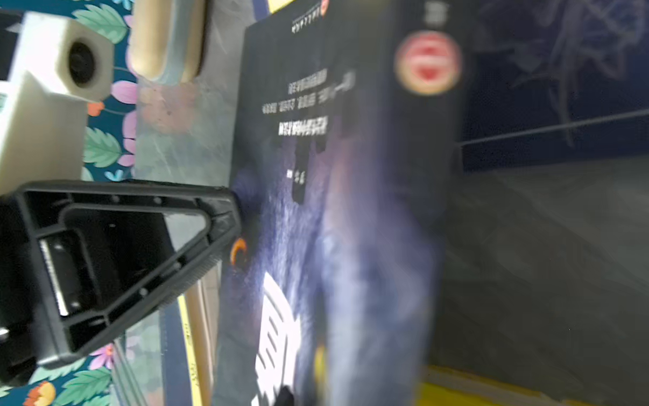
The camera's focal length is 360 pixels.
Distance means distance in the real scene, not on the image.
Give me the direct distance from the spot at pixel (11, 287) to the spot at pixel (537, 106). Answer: ~18.6 cm
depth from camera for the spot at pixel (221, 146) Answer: ~27.8 cm
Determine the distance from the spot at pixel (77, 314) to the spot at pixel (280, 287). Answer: ~8.1 cm
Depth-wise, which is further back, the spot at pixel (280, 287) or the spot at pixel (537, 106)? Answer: The spot at pixel (280, 287)
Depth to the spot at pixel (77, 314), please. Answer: ~13.9 cm
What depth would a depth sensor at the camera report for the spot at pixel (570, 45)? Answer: ~9.3 cm
